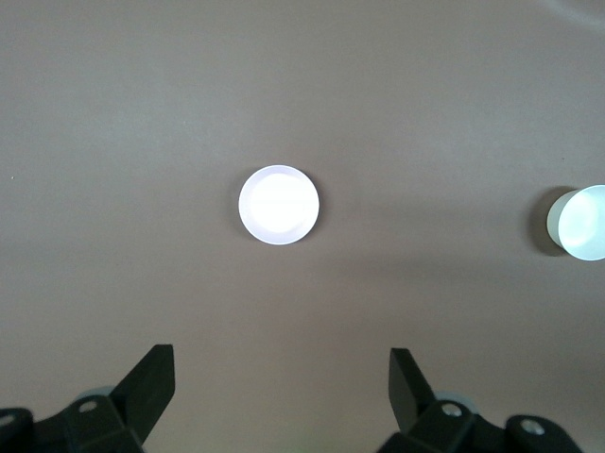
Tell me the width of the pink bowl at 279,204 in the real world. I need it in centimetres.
12.4 cm.
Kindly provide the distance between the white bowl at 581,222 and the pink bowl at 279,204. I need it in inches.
18.7 in.
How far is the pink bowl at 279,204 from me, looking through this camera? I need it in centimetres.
58.5 cm.
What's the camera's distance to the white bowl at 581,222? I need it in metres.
0.568 m.
